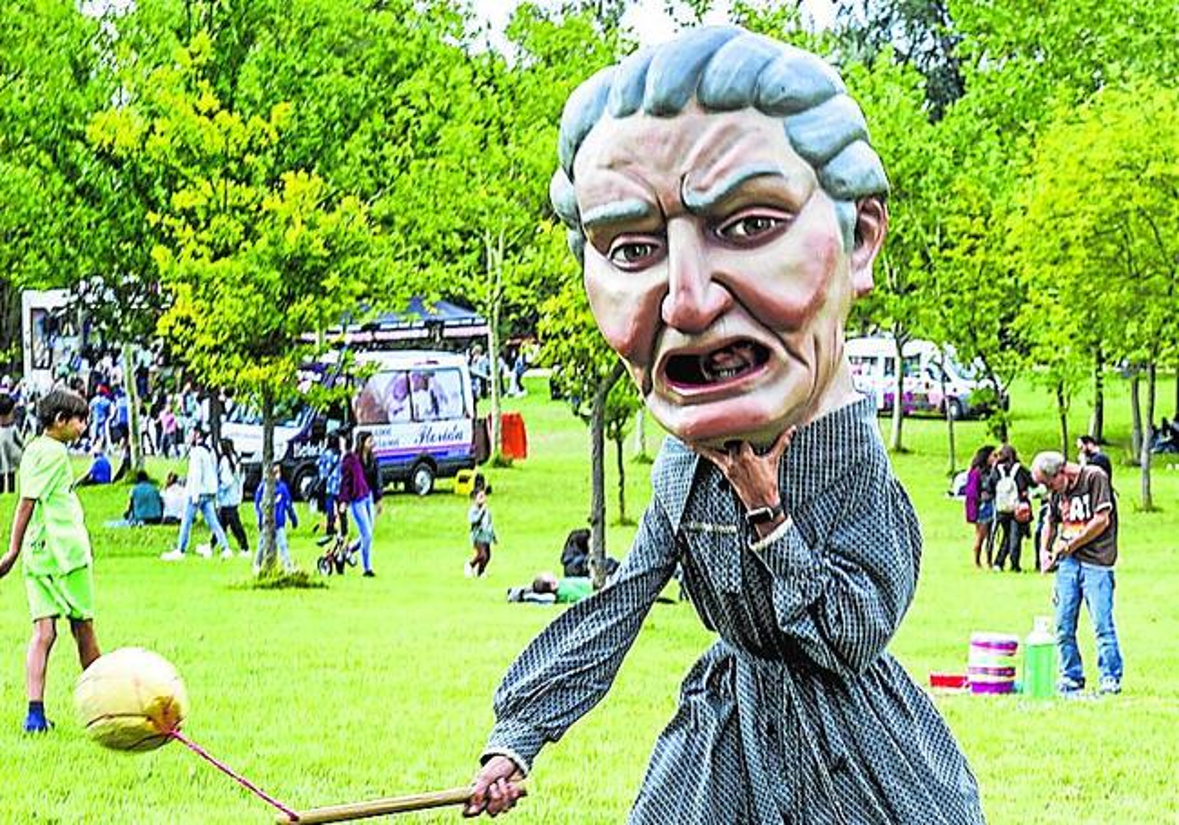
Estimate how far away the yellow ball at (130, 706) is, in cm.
487.1
